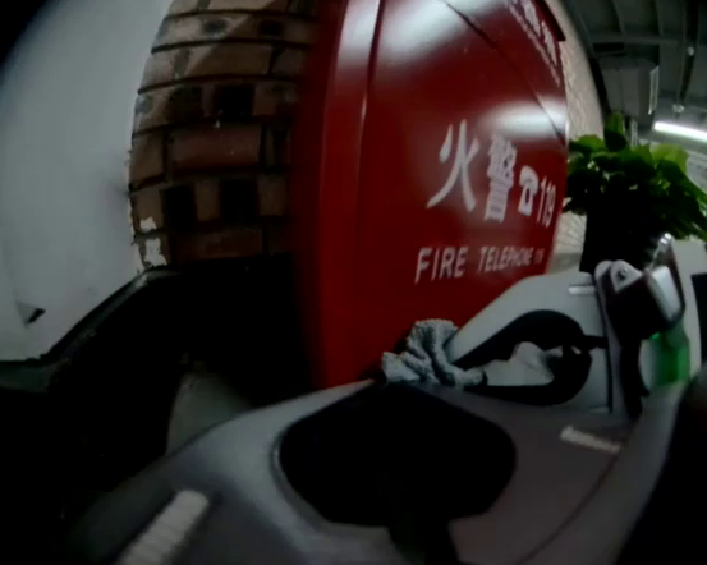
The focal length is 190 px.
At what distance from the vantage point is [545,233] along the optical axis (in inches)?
6.60

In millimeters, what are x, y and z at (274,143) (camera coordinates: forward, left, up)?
(207, 103, 172)

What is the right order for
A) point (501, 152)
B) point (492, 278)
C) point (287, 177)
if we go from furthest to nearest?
point (287, 177) > point (492, 278) > point (501, 152)

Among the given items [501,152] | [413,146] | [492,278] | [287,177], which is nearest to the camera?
[413,146]

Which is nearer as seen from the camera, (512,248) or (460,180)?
(460,180)

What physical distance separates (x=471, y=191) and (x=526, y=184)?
0.089 m

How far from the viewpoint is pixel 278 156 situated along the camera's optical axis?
0.215 m

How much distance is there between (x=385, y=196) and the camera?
7.9 centimetres

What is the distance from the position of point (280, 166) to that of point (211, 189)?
90 mm

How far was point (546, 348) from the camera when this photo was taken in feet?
0.265

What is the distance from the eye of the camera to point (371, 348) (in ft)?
0.345

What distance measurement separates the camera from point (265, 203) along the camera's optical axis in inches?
9.12

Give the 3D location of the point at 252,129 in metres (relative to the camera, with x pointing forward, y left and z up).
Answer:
(0.190, 0.128, 0.184)

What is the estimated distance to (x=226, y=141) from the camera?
185mm

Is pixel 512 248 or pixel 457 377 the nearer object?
pixel 457 377

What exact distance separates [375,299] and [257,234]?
0.213 metres

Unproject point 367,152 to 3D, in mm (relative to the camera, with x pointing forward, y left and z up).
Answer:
(69, -4, 53)

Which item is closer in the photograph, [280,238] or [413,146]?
[413,146]

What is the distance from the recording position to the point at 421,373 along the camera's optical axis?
0.312 feet

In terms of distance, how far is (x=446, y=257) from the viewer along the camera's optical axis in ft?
0.346

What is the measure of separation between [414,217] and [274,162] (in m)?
0.219
